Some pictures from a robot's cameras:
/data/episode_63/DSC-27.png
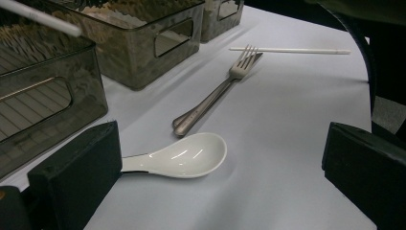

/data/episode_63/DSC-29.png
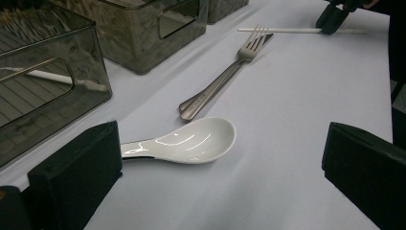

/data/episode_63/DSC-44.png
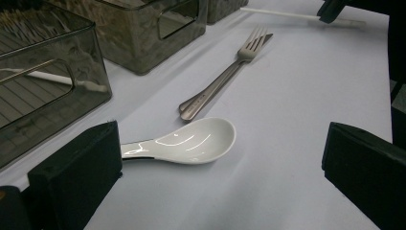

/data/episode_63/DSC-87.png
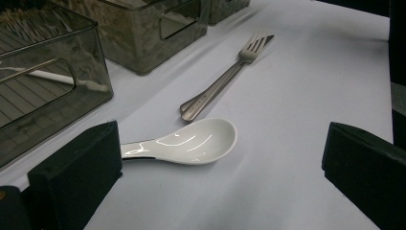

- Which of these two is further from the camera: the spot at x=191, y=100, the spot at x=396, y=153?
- The spot at x=191, y=100
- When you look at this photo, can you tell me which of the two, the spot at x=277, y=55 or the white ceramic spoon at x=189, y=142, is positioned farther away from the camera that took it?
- The spot at x=277, y=55
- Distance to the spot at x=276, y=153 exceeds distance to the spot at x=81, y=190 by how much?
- 5.0 in
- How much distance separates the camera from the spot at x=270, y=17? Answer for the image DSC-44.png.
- 15.5 in
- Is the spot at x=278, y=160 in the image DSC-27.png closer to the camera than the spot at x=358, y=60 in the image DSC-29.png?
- Yep
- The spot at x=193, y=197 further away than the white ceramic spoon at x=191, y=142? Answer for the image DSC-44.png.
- Nope
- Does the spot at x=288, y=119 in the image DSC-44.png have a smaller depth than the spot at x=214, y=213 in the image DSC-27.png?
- Nope
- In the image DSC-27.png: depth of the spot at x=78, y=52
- 6.6 in
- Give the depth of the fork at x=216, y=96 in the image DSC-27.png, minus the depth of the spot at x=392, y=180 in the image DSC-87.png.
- 7.9 in
